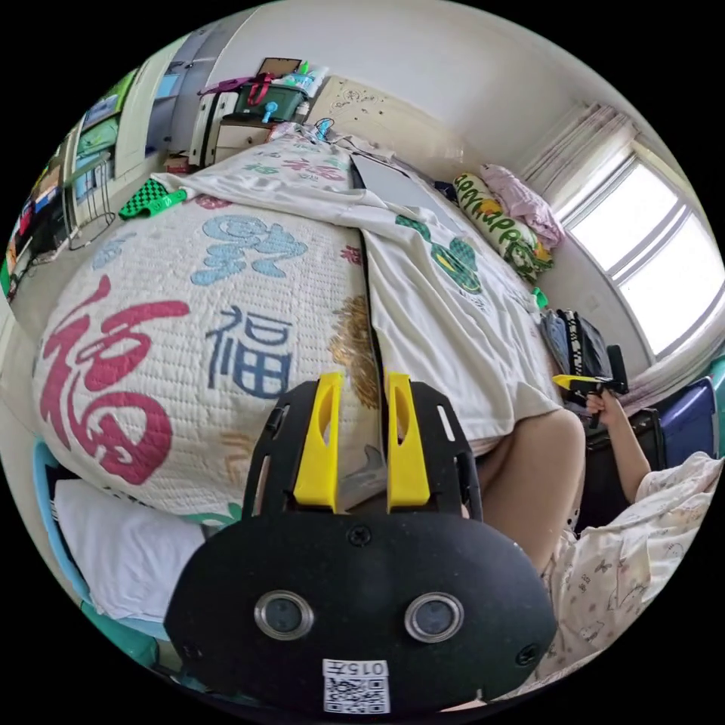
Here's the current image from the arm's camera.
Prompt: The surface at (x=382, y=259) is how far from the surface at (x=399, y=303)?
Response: Best guess: 15.3 cm.

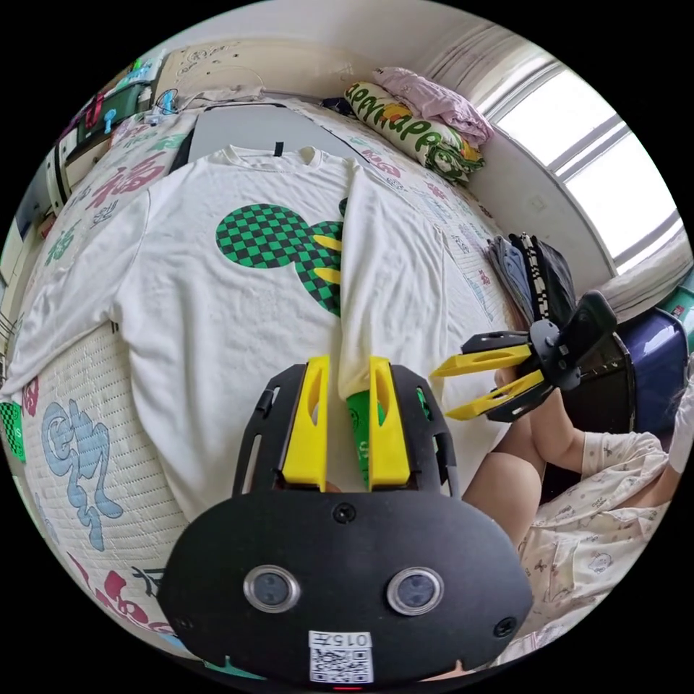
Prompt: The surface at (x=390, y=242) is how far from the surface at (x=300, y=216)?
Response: Best guess: 22.8 cm.

